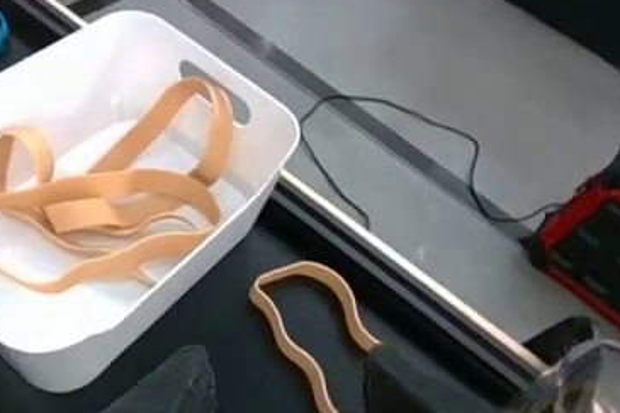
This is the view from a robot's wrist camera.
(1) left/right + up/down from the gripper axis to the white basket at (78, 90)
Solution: left: 10.7 centimetres; up: 4.7 centimetres
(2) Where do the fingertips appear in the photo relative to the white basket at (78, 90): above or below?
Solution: below
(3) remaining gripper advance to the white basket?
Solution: roughly 24.4 centimetres
